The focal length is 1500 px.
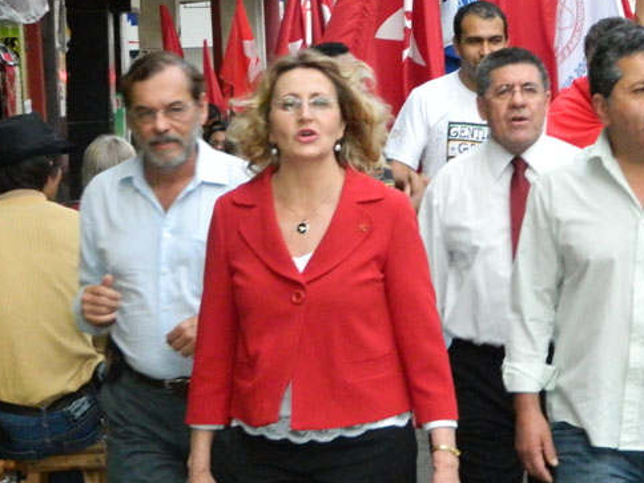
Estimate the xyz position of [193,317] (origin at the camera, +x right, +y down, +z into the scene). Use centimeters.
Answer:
(-37, 22, 433)

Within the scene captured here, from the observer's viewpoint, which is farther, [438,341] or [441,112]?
[441,112]

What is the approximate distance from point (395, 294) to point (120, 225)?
3.48ft

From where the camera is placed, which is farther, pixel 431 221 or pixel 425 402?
pixel 431 221

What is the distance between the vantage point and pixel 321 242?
12.2ft

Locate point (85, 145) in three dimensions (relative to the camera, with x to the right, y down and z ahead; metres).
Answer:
(-2.06, -0.83, 13.24)

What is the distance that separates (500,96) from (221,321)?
1532mm

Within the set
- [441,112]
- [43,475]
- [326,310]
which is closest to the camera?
[326,310]

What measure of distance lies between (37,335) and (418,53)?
10.3 feet

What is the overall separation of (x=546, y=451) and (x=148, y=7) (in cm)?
2004

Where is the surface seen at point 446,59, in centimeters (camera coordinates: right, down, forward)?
(69, -101, 830)

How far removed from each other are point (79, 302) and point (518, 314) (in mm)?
1305

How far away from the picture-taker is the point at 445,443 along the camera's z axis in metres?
3.72

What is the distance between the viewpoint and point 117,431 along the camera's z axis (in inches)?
176

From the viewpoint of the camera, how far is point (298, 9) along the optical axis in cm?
1412

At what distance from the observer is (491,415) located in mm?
4918

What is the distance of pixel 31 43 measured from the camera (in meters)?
10.4

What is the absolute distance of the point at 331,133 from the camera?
12.6ft

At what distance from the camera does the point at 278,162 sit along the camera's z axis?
3.96 meters

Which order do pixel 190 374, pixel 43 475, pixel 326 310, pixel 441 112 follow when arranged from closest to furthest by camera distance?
1. pixel 326 310
2. pixel 190 374
3. pixel 43 475
4. pixel 441 112

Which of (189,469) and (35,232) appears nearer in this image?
(189,469)

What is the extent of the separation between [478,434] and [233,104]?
1.42 metres

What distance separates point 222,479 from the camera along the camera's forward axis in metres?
3.79
